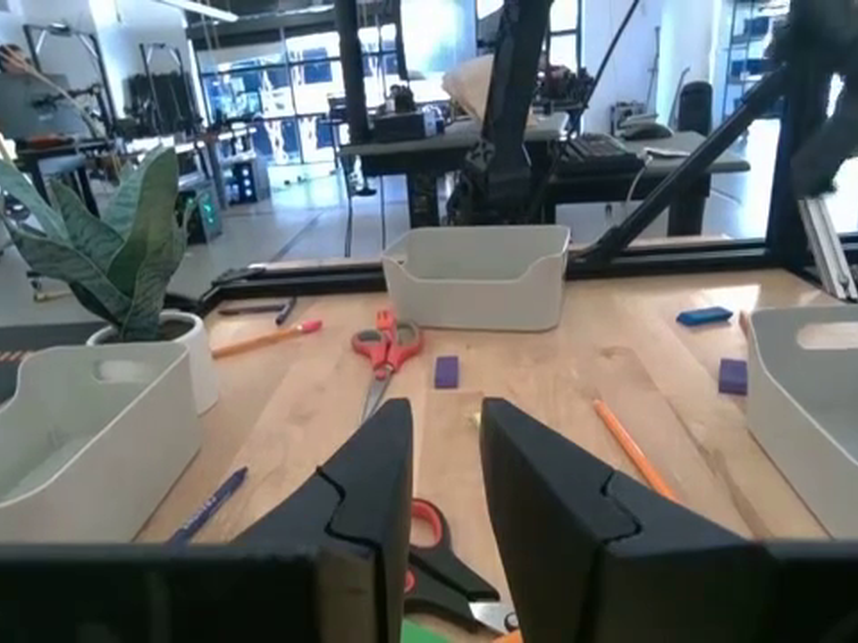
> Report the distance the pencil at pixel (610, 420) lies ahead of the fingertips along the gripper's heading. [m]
0.274 m forward.
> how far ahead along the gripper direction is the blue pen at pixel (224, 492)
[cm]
23.0 cm in the pointing direction.
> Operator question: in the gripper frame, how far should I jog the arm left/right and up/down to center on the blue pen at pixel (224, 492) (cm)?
Move the gripper 12.6 cm to the left and 18.2 cm down.
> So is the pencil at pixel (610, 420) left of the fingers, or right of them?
Right for the pencil at pixel (610, 420).
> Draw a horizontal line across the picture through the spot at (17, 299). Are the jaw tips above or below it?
In the picture, the jaw tips are below the spot at (17, 299).
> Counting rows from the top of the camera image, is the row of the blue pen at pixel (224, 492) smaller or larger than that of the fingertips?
The row number is larger for the blue pen at pixel (224, 492).
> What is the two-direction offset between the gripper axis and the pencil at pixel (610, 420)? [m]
To center the pencil at pixel (610, 420) on the tool axis, the gripper moves 0.145 m to the right and 0.152 m down.
